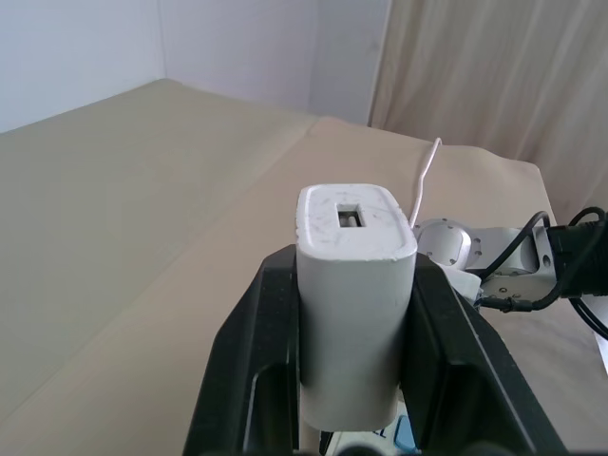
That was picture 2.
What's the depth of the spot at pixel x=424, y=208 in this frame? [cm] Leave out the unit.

52.6

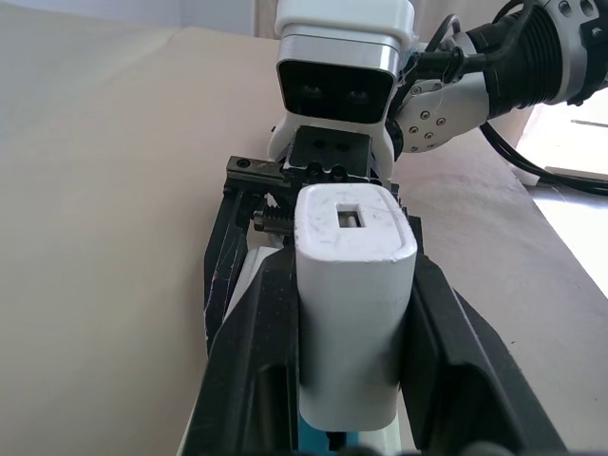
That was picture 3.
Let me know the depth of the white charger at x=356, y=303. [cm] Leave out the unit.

6.7

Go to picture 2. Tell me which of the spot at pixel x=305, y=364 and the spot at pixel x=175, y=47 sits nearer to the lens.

spot at pixel x=305, y=364

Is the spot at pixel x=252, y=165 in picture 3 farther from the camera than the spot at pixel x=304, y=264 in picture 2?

yes

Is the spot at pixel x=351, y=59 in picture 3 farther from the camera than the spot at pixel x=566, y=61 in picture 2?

no

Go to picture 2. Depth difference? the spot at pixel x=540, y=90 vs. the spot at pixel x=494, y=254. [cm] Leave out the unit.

105.1

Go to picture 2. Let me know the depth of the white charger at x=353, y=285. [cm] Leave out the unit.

6.6

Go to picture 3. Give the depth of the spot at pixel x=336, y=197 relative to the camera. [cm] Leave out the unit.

8.4

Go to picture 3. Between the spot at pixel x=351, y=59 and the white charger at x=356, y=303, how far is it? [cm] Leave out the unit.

8.9

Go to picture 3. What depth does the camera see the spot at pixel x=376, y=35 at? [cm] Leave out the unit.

12.0

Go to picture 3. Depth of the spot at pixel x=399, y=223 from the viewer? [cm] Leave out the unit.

7.3

